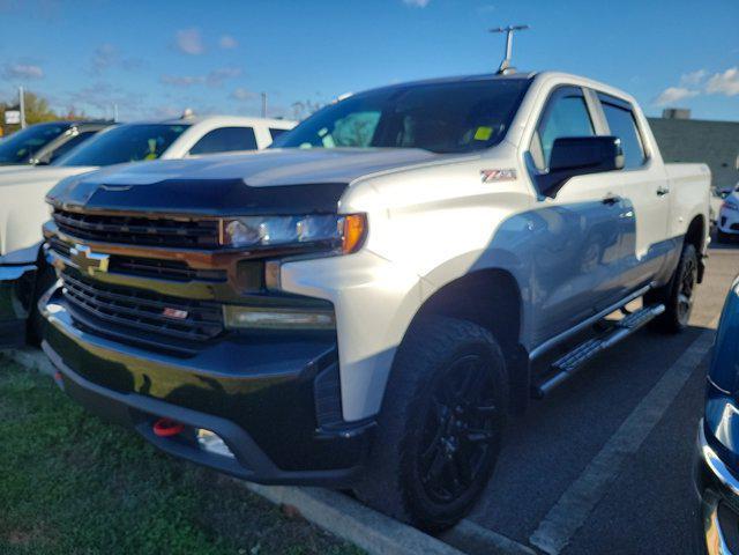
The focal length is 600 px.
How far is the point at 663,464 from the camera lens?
3062 millimetres

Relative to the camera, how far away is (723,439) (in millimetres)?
1615

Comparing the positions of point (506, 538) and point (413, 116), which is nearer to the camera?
point (506, 538)

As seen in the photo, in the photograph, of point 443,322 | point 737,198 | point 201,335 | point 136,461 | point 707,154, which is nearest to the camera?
point 201,335

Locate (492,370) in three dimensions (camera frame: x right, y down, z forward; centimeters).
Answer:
(52, 39, 253)

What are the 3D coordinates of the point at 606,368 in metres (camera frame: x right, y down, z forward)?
(1.77, 0.68, 4.50)

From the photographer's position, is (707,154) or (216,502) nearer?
(216,502)

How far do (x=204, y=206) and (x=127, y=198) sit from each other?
1.24 feet

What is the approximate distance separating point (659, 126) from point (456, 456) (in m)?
36.7

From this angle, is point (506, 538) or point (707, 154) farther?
point (707, 154)

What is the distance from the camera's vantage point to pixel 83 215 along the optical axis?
2271mm

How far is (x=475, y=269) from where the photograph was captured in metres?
2.33

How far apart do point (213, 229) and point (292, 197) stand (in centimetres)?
26

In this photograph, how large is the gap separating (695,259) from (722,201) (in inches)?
365

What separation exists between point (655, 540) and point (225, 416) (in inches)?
71.8

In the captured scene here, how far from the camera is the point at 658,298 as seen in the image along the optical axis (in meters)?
5.09

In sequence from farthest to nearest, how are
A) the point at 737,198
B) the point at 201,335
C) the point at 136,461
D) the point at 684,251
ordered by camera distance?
the point at 737,198 → the point at 684,251 → the point at 136,461 → the point at 201,335

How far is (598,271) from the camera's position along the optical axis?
341 cm

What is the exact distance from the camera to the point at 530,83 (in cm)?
313

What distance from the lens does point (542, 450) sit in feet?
10.5

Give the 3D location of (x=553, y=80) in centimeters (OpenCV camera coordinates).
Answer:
(99, -106, 326)

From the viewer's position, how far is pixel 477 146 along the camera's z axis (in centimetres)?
283

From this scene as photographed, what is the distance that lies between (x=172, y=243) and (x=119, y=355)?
45cm
